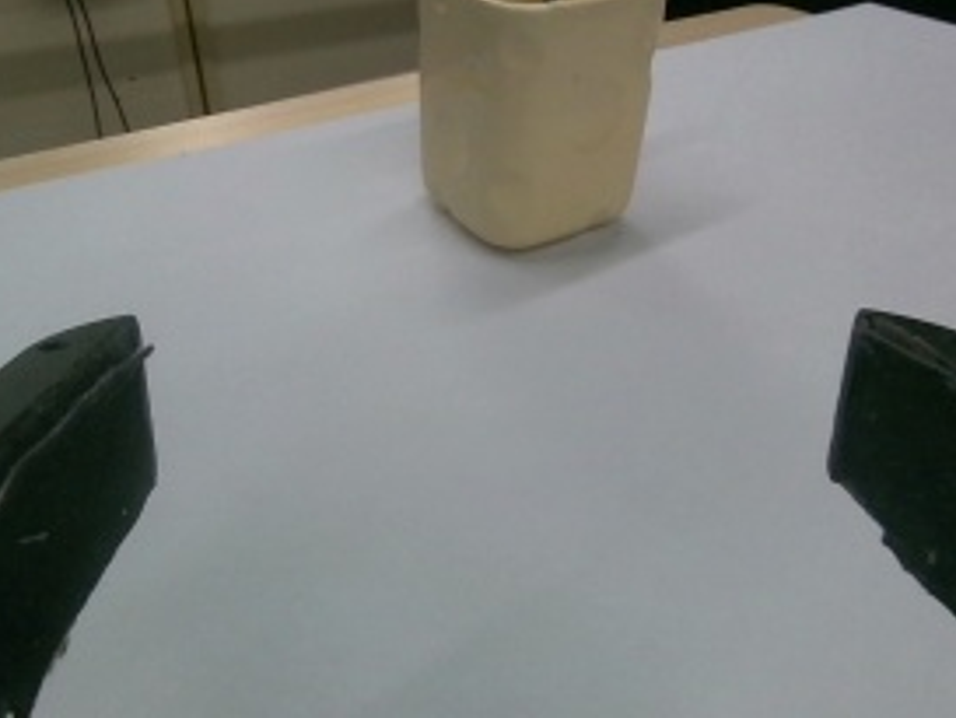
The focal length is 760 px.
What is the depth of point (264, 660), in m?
0.187
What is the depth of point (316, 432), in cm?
25.0
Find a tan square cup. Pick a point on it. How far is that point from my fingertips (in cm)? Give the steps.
Where the fingertips would meet: at (487, 341), depth: about 11.2 cm
Tan square cup: at (534, 61), depth: about 27.9 cm
Forward = object depth - fingertip depth = 27.9 - 11.2 = 16.7 cm
Right of the fingertips: about 3.3 cm
Down from the fingertips: about -9.3 cm
Distance = sqrt(forward^2 + right^2 + down^2) = sqrt(16.7^2 + 3.3^2 + (-9.3)^2) = 19.4 cm
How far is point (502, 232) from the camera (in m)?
0.325
